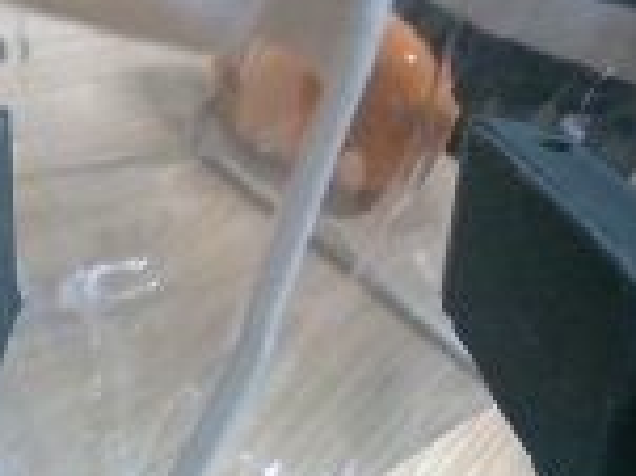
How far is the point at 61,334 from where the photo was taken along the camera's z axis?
1.055 feet

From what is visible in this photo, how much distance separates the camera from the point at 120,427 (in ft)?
0.979

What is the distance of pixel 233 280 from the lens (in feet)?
1.316

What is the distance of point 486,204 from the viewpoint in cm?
10.2

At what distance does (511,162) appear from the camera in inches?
3.85

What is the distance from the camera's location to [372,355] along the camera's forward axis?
1.308 feet

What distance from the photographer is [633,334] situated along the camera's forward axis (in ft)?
0.264

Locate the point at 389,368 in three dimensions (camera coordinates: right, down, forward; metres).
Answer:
(0.027, 0.053, 0.397)

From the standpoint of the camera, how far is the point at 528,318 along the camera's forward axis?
96mm

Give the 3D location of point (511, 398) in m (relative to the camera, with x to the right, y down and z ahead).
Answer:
(0.019, 0.016, 0.100)

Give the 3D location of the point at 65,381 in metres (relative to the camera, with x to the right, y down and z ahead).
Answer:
(-0.085, 0.048, 0.304)

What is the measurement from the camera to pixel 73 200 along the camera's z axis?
39.8 cm
